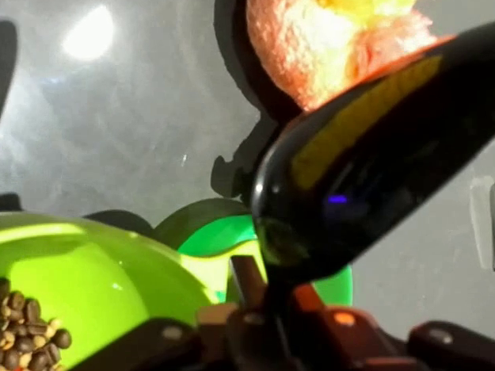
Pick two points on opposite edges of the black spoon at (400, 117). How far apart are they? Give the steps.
Actual span ≈ 2.6 cm
Edge pixels: (370, 80), (451, 179)
Span in pixels = √((451 - 370)² + (179 - 80)²) = 128 px
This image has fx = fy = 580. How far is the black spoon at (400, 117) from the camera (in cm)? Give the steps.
Depth = focal length × actual span / span in pixels = 580 × 2.6 / 128 = 11.8 cm
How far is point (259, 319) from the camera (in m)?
0.127
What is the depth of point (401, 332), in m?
0.466
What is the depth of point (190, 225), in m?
0.314
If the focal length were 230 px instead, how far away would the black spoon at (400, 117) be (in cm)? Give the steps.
Depth = focal length × actual span / span in pixels = 230 × 2.6 / 128 = 4.7 cm
